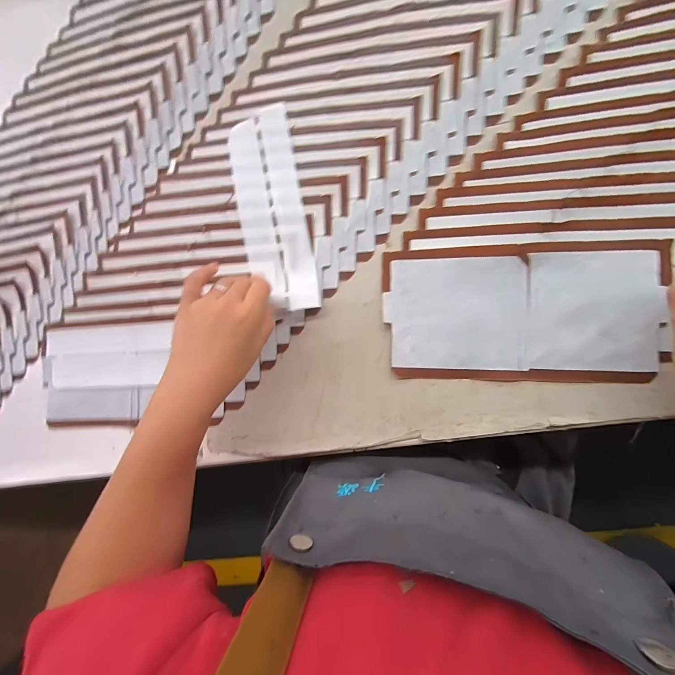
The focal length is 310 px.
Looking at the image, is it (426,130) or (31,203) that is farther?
(31,203)

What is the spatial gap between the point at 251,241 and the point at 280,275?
0.166ft

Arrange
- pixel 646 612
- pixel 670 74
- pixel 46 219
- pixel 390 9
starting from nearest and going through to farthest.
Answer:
pixel 646 612, pixel 670 74, pixel 390 9, pixel 46 219

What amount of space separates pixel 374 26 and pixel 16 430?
0.62 metres

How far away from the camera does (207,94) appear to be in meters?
0.36

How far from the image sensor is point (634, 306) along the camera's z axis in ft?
0.88

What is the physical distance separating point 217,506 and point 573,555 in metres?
0.65

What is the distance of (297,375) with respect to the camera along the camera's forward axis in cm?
31.9

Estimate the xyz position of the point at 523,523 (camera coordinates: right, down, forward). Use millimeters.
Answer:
(121, 121, 199)

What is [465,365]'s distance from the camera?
0.953ft

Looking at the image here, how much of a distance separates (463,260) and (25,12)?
2.142 ft

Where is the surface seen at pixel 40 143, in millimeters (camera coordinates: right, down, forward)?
(-368, -241, 380)

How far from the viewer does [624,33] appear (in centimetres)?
28.4

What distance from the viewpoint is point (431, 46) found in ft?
1.00

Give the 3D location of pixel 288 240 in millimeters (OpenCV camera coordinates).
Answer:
(-52, -102, 322)

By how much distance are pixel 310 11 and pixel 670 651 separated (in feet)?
1.86

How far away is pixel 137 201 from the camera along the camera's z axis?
1.195ft

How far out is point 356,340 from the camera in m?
0.31

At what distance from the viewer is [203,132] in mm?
354

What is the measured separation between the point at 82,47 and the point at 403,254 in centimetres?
47.0

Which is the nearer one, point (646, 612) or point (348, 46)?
point (646, 612)

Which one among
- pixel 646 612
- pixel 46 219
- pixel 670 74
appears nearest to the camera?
pixel 646 612
